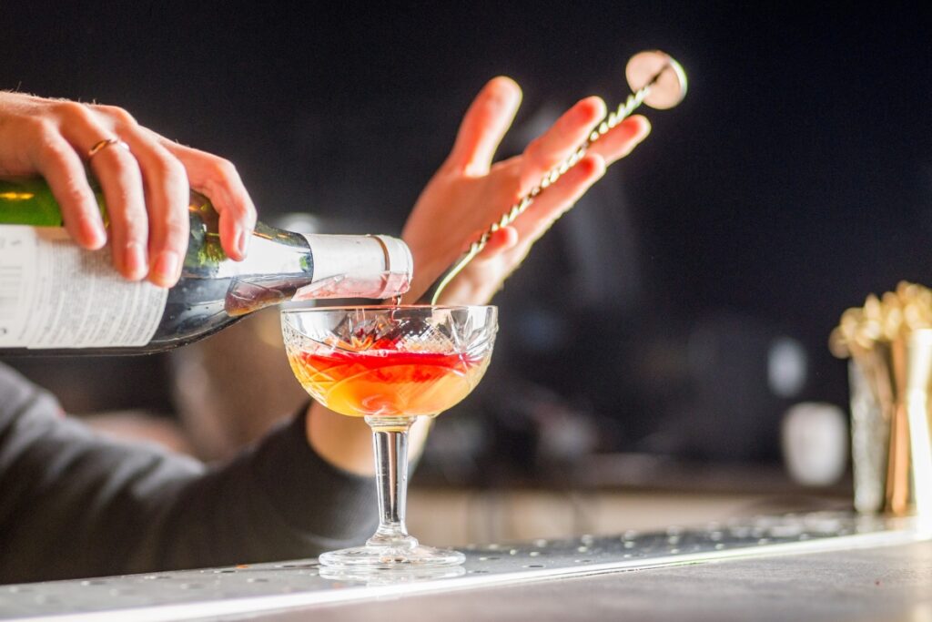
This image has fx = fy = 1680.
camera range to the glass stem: 80 cm
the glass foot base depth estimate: 79 cm
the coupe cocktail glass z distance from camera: 80 cm
